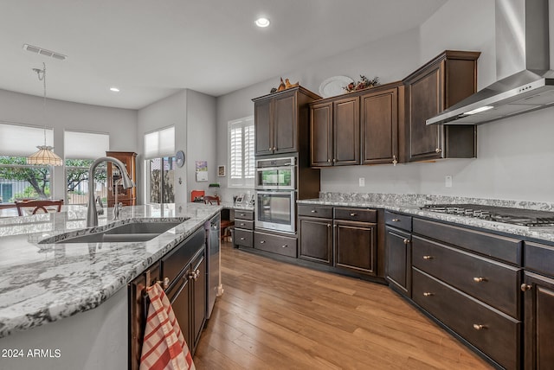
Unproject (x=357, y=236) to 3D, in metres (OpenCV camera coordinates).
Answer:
(0.96, 0.61, 3.12)

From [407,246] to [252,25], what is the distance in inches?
122

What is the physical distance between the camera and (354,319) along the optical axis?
2.25 metres

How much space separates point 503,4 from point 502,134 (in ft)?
3.39

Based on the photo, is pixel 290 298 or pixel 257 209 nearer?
pixel 290 298

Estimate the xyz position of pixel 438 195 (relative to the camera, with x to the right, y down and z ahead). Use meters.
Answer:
(1.82, 0.12, 2.98)

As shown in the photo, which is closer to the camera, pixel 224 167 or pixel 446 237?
pixel 446 237

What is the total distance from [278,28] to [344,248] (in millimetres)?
2867

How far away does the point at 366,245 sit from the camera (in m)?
3.05

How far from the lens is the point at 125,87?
5.32m

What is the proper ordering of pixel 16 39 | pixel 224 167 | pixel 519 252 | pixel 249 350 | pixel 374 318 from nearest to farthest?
pixel 519 252, pixel 249 350, pixel 374 318, pixel 16 39, pixel 224 167

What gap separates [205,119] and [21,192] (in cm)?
407

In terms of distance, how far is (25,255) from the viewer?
0.94 metres

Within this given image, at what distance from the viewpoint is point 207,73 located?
15.4ft

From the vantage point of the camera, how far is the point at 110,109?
257 inches

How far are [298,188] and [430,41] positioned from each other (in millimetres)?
2395

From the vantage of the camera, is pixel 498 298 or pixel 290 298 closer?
pixel 498 298

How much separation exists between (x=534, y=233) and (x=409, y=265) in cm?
118

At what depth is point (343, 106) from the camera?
11.6 ft

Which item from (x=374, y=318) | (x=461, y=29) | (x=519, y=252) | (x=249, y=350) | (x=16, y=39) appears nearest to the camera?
(x=519, y=252)

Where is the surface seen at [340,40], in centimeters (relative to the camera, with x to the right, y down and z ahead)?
(87, -198, 362)

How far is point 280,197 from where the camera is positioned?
12.7 feet

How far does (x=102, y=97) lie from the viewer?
5824mm
